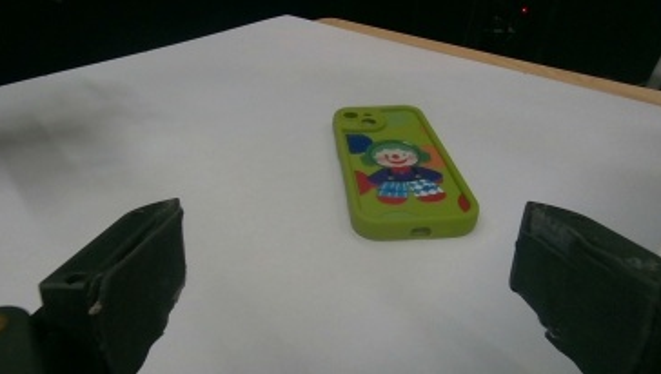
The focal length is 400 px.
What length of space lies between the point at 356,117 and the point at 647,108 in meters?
0.261

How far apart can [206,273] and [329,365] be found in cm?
8.6

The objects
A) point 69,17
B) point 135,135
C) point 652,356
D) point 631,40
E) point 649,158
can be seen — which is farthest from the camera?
point 631,40

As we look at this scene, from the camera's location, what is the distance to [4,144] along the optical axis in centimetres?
32.9

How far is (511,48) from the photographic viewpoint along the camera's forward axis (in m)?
1.784

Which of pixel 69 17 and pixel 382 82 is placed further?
pixel 69 17

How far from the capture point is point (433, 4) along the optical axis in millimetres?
1525

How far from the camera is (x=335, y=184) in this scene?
0.277m

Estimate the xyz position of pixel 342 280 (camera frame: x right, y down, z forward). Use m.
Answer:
(0.006, 0.050, 0.208)

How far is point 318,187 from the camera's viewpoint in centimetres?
27.4

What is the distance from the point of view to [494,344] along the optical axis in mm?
179

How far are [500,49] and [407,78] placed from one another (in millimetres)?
1556

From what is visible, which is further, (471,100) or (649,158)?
(471,100)

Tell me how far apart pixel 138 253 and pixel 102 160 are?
0.280 meters

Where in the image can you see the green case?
[400, 173]

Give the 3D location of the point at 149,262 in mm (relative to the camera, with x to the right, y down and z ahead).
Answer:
(-35, 15, 74)

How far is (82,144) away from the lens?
32.7 cm

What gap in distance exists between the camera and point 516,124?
0.345m
